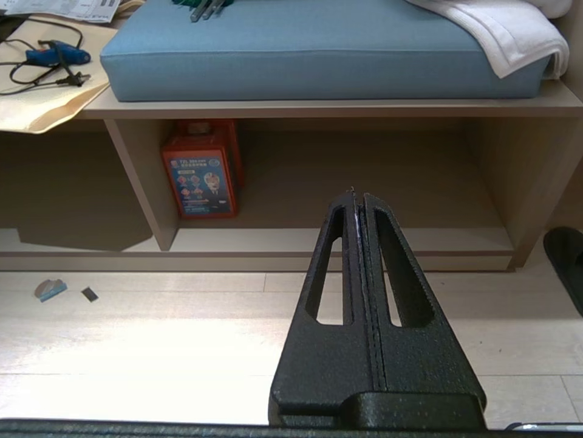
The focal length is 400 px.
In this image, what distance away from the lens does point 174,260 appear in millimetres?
926

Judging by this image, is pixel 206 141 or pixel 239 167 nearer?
pixel 206 141

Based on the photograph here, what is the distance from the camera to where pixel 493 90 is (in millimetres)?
620

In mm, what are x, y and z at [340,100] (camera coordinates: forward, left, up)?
(652, -82, 197)

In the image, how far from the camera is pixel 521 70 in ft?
1.95

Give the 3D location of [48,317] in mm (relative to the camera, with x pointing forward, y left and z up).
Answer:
(892, 524, -212)

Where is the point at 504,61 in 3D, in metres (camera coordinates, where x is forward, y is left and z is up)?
(0.573, -0.323, 0.238)

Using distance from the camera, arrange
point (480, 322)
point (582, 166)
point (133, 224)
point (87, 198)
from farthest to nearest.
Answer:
point (582, 166), point (87, 198), point (133, 224), point (480, 322)

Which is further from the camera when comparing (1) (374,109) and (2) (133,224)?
(2) (133,224)

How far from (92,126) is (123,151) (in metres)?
0.64

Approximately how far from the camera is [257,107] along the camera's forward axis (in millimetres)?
652

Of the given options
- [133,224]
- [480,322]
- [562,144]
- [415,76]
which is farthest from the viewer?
[133,224]

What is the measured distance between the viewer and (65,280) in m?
0.96

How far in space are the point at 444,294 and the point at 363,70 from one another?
519 mm

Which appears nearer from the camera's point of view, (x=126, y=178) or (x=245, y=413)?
(x=245, y=413)

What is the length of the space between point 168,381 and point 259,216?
40.4 centimetres

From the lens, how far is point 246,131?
122.5 cm

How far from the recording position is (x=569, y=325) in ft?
2.55

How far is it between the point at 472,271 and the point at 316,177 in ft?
1.49

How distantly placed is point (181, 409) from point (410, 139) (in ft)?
2.98

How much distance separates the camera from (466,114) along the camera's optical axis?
627mm

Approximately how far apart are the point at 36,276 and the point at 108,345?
297 mm

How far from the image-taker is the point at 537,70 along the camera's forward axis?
1.948 feet
